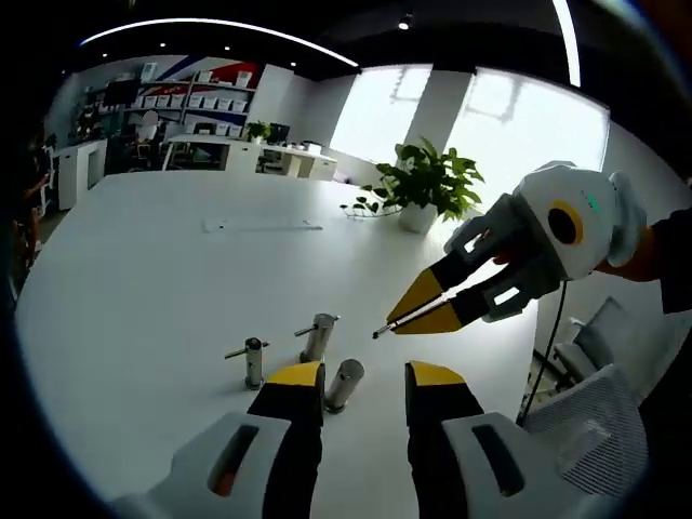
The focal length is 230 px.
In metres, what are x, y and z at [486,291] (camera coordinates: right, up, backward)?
(0.087, -0.019, -0.141)

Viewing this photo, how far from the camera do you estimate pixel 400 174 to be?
742 millimetres

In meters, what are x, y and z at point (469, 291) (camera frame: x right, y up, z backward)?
(0.075, -0.019, -0.145)

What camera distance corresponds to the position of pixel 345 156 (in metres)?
3.75

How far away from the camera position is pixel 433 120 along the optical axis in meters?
2.39

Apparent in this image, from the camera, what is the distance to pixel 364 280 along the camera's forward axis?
0.42m

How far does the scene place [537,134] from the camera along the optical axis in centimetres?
159.1

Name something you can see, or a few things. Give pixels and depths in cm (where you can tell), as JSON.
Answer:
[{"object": "mesh chair", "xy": [595, 433]}, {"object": "thin cotter pin", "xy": [381, 331]}, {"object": "leafy plant", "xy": [428, 189], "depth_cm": 73.6}]

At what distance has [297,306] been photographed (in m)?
0.30

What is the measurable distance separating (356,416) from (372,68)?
4.78m

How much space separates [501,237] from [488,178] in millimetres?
2521

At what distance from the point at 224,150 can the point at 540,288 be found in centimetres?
325.0

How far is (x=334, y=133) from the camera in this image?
12.835ft

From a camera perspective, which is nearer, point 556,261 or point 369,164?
point 556,261

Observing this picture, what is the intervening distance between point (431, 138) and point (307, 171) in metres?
1.80

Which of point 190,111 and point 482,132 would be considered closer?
point 482,132

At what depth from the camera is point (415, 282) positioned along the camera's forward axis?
0.15 metres
